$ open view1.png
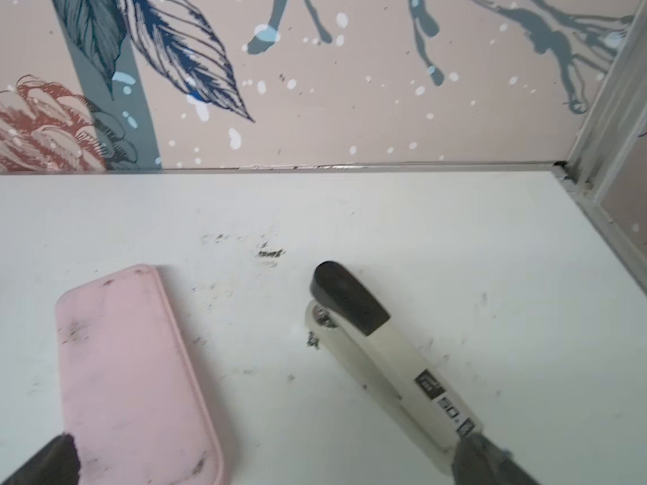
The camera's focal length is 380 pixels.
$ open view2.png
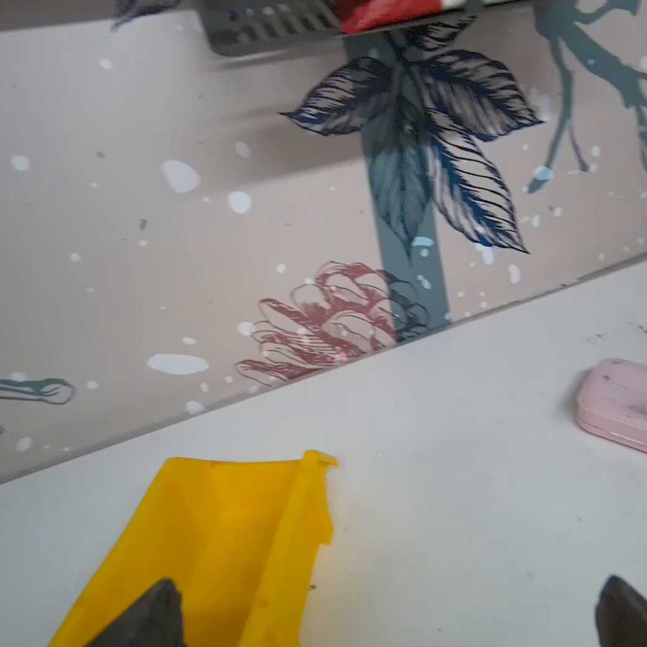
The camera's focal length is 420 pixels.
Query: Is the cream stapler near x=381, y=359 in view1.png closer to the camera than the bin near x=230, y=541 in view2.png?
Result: Yes
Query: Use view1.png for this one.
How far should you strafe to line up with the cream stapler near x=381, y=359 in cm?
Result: 7.8 right
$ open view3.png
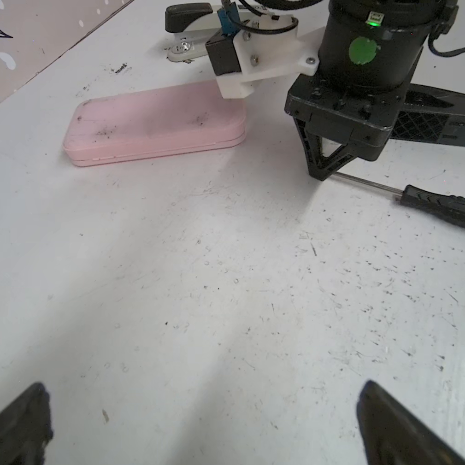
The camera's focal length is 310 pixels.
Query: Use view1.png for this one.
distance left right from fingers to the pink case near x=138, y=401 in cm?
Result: 8.7 left
